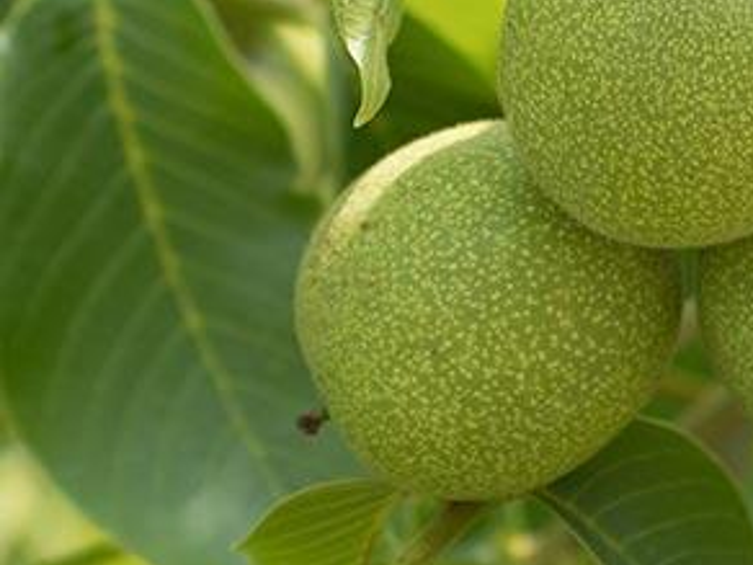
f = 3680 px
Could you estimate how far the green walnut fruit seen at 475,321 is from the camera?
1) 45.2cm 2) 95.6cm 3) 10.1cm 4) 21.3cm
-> 1
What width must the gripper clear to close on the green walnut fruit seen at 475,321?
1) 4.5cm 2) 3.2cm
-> 1
